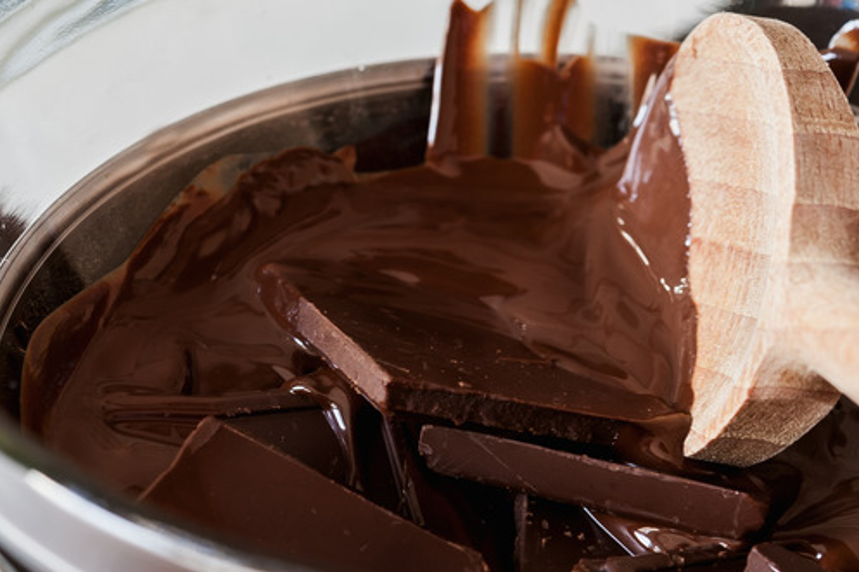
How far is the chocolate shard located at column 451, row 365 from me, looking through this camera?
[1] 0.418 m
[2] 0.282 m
2
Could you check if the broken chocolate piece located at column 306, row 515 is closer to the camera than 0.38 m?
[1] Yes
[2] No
1
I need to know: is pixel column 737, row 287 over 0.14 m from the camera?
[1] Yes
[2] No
1
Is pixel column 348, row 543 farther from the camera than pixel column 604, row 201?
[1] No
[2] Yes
1
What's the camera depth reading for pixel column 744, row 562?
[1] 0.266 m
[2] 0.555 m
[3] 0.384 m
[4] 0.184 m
1
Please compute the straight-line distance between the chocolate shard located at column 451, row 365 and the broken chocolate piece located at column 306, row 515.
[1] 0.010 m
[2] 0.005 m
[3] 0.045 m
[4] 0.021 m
3
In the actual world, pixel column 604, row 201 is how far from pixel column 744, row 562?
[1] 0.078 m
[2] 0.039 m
1
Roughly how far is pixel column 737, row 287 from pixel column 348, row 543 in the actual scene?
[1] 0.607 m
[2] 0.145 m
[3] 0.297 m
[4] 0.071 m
4
